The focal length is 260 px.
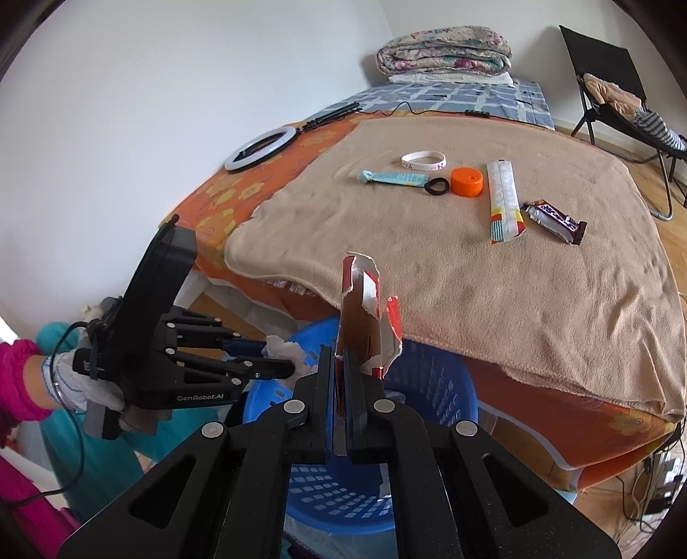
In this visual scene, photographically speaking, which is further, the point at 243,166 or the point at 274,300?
the point at 243,166

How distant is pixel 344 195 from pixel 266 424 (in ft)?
1.150

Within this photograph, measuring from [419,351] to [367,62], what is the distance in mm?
1615

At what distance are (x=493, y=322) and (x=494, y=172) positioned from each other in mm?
236

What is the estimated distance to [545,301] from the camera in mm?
187

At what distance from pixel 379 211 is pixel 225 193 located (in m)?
0.447

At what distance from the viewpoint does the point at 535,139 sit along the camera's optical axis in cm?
34.8

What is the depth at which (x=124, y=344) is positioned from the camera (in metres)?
0.113

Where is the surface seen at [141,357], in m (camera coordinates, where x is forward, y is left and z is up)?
(0.124, 0.119, -0.043)

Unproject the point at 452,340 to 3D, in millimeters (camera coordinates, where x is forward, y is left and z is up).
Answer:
(201, -94, -45)

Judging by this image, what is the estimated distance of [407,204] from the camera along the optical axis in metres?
0.316

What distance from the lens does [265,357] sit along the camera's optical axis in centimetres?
21.0

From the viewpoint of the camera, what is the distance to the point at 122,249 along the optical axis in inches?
24.08

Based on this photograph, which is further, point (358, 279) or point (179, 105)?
point (179, 105)

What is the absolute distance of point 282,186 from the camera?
482 mm

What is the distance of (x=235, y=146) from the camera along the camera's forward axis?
805 mm

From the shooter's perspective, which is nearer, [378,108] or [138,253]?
[138,253]

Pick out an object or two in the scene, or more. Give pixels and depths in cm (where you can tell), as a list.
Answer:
- ring light (261, 148)
- white wristband (423, 160): 38.3 cm
- light-blue tube (394, 177): 35.1 cm
- long white wrapper (504, 196): 26.1 cm
- black hair tie (436, 186)
- overhanging tan blanket (493, 275): 22.0 cm
